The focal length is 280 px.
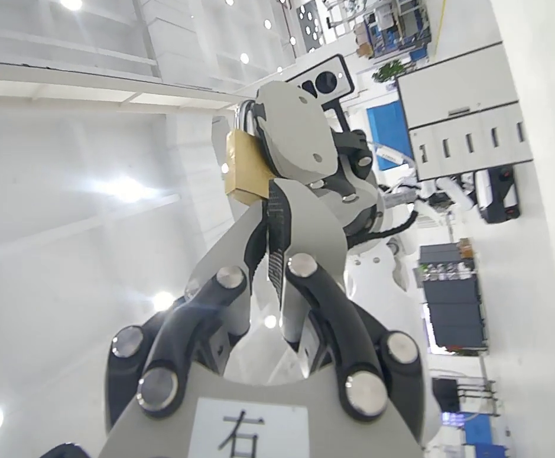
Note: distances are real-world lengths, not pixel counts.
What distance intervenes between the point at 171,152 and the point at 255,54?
355.1 cm

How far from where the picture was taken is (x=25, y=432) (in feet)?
8.419

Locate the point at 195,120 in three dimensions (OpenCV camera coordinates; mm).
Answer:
(-1334, -1810, 4408)

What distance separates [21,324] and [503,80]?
4.563m

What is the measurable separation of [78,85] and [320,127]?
3461mm

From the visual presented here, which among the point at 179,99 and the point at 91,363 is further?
the point at 179,99

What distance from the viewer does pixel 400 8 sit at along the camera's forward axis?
517.0cm

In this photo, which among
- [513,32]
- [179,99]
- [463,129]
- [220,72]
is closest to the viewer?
[513,32]

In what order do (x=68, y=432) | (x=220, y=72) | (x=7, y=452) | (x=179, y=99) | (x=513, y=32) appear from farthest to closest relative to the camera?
(x=220, y=72), (x=179, y=99), (x=68, y=432), (x=7, y=452), (x=513, y=32)

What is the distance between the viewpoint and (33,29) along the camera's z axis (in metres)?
2.641

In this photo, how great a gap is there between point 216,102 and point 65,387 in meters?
4.275

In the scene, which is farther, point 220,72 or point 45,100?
point 220,72

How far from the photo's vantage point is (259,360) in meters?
4.854

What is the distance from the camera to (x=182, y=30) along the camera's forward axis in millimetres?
4025

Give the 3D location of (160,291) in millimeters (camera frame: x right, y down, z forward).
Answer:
(-1629, 878, 3924)

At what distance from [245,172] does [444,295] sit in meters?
6.246

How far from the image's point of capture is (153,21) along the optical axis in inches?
142.39

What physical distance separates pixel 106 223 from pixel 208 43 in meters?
3.548

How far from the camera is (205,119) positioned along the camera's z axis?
180.86 inches

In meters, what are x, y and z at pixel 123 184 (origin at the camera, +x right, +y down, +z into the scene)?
(-2.037, -0.590, 3.537)

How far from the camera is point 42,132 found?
276.5cm

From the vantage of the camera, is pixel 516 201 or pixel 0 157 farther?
pixel 516 201

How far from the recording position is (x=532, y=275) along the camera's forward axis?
2.974m
